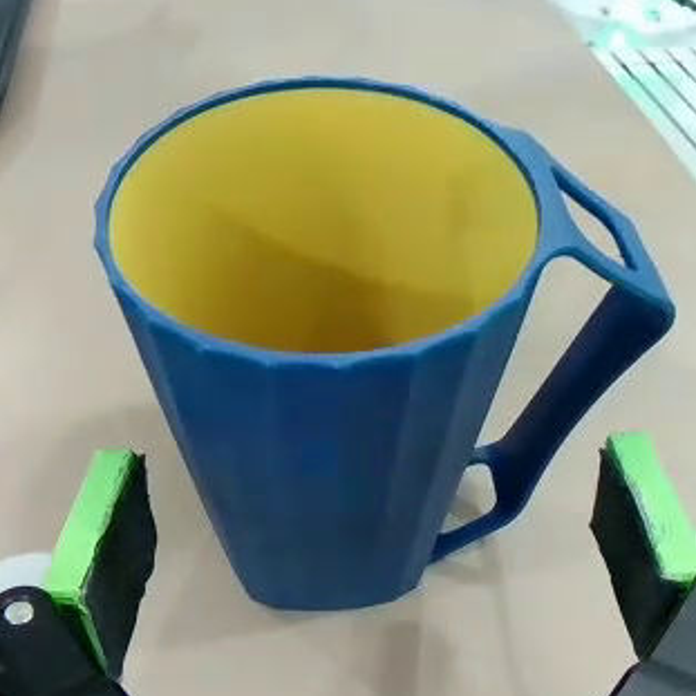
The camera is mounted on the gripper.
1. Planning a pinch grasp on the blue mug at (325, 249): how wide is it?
About 9.4 cm
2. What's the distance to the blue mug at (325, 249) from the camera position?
About 18.8 cm
